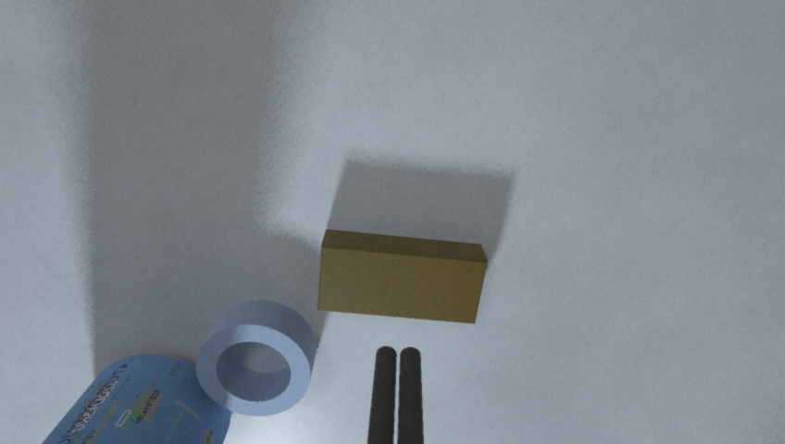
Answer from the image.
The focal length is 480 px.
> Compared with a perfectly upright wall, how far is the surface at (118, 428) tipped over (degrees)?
0
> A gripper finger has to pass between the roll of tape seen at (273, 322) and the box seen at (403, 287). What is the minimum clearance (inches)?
0.6
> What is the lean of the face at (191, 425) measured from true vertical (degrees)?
0
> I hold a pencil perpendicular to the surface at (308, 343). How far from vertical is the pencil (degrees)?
90
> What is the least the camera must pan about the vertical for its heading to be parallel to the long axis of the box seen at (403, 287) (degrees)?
82
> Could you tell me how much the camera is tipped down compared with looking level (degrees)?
68
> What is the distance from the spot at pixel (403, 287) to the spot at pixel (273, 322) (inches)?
2.2
